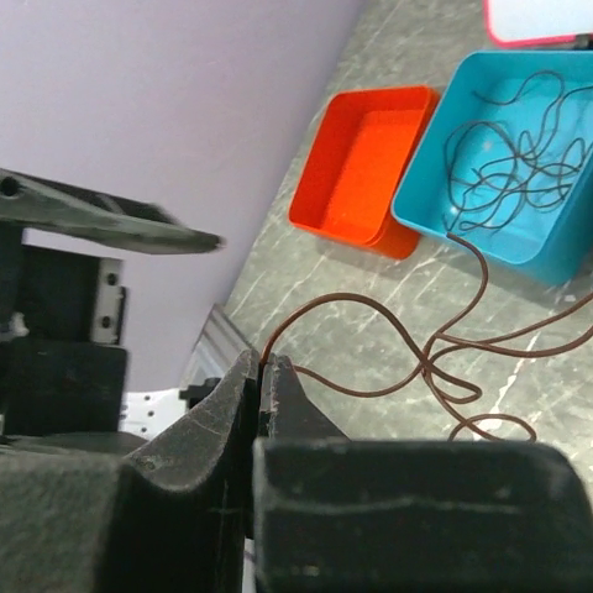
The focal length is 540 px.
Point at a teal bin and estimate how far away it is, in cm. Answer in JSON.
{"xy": [509, 169], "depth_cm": 52.5}
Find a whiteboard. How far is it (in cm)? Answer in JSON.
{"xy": [542, 30], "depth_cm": 50.1}
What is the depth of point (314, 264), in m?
0.737
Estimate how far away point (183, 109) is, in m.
0.766
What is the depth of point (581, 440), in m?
0.413
